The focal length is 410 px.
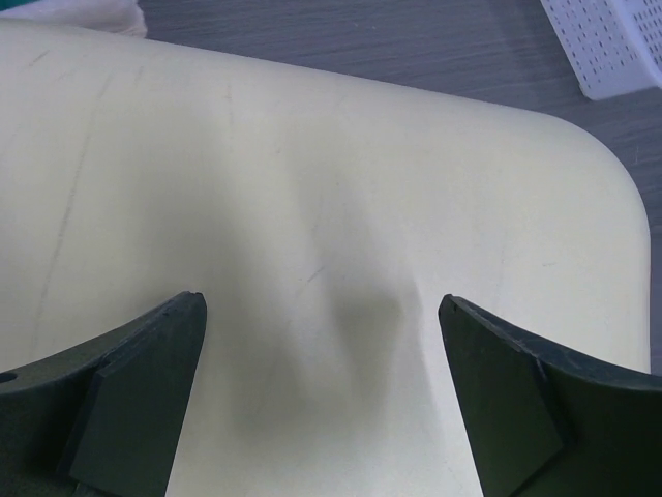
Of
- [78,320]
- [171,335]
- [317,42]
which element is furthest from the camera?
[317,42]

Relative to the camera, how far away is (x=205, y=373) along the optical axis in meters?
0.15

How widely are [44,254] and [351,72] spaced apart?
1.207 feet

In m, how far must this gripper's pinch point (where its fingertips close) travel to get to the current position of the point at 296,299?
0.02

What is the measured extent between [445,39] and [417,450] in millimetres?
454

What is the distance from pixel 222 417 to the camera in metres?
0.15

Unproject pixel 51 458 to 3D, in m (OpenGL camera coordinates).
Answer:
(-0.045, -0.033, -0.065)

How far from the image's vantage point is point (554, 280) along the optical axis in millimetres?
193

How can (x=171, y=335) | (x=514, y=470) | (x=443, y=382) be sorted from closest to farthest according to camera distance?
1. (x=514, y=470)
2. (x=171, y=335)
3. (x=443, y=382)

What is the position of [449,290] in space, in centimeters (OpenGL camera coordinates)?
(5.2, -1.7, -17.9)

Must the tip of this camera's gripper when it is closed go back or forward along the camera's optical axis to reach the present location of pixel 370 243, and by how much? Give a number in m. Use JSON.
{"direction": "forward", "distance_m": 0.025}

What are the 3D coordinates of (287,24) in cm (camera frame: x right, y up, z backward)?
(-4.7, 23.8, -42.4)

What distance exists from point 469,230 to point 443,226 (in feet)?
0.04

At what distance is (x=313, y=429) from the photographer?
6.16 inches

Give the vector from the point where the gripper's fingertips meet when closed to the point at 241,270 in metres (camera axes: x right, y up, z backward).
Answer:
(-0.032, 0.010, -0.011)

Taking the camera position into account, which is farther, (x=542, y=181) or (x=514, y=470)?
(x=542, y=181)

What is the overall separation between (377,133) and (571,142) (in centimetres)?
11.0

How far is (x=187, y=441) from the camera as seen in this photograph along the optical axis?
145 mm

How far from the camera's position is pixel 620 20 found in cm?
39.8

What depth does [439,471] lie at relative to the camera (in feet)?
0.55

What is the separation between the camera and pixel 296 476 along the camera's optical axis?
15.2 centimetres

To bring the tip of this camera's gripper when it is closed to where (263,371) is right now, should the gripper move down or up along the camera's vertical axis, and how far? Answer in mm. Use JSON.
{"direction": "down", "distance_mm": 28}

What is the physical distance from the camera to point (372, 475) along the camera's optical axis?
0.523 feet

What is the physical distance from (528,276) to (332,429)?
0.11 meters

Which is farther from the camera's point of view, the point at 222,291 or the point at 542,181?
the point at 542,181

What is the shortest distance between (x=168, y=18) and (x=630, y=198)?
419mm

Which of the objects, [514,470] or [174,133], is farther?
[174,133]
